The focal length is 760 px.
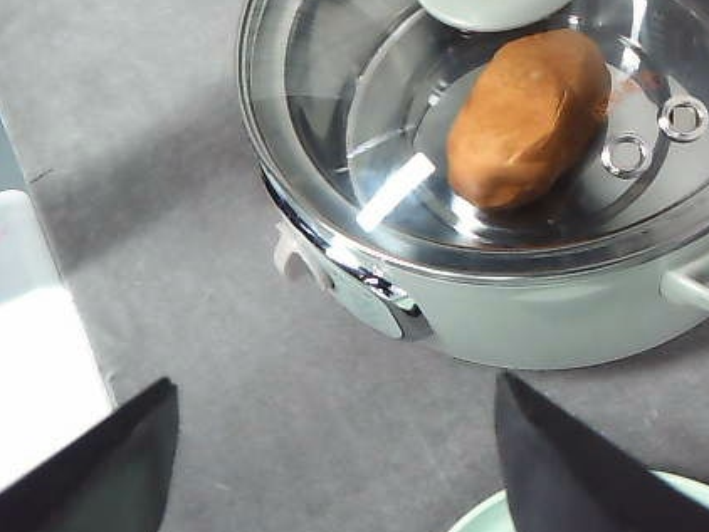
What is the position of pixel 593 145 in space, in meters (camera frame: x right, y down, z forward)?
(0.115, -0.058, 0.366)

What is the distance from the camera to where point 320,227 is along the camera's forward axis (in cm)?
30.7

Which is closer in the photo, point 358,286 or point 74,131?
point 358,286

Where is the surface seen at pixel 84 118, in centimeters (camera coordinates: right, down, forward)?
(-19.3, -10.6, 53.4)

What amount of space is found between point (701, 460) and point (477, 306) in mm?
146

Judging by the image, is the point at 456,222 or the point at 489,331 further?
the point at 456,222

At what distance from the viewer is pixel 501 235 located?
366 millimetres

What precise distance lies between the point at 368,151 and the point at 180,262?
14.4 centimetres

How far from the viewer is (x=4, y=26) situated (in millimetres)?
594

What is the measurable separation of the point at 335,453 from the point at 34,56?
0.39 metres

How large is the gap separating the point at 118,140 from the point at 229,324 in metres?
0.17

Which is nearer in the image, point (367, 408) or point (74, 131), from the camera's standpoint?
point (367, 408)

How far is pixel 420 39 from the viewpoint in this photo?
0.42 m

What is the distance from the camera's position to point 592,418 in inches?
14.73

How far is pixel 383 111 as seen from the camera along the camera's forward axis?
16.46 inches

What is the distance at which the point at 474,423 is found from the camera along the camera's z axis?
0.39 m

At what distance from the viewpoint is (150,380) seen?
1.462ft

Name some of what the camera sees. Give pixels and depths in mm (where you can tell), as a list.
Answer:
- potato (528,118): 325 mm
- glass lid (538,52)
